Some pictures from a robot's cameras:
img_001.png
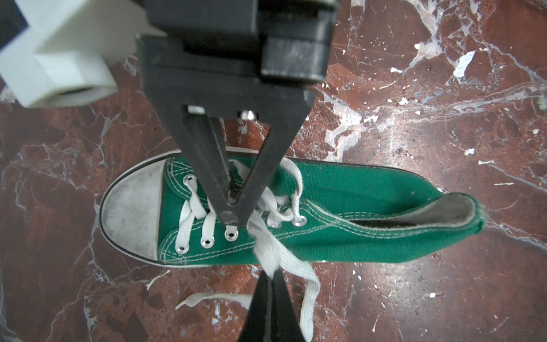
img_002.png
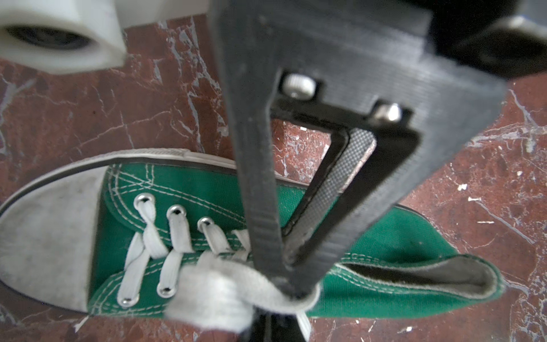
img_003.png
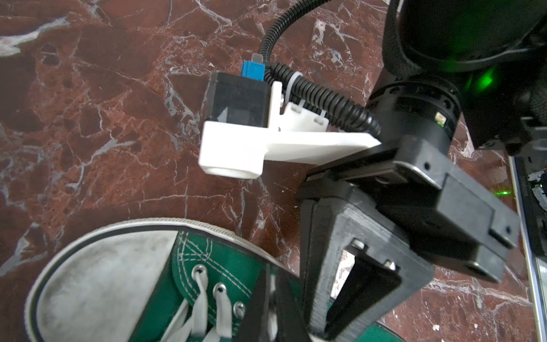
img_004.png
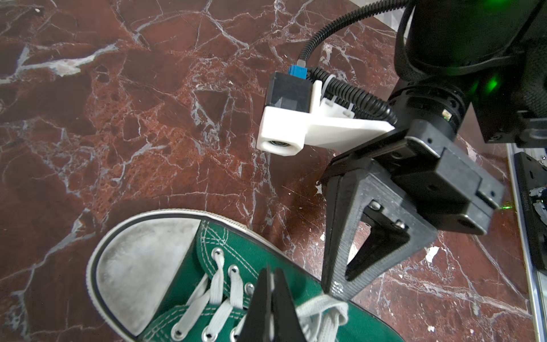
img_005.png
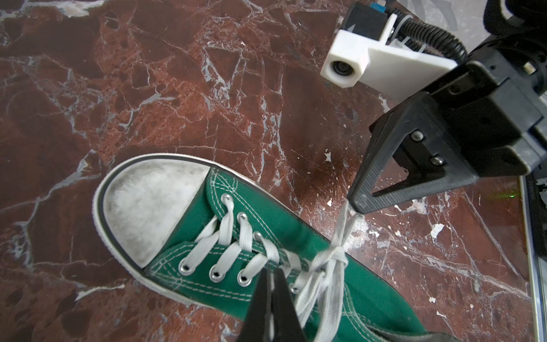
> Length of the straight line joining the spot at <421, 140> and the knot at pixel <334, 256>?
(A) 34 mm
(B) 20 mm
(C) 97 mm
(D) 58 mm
C
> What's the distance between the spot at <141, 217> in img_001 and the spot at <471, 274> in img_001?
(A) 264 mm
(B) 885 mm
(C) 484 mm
A
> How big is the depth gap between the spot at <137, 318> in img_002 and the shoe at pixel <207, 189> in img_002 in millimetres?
24 mm.
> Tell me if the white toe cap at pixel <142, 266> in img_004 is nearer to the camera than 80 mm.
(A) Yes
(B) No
B
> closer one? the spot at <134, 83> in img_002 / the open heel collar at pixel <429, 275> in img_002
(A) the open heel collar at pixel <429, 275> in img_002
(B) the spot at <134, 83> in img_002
A
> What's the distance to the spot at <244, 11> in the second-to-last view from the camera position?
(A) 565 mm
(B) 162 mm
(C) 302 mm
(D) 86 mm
C
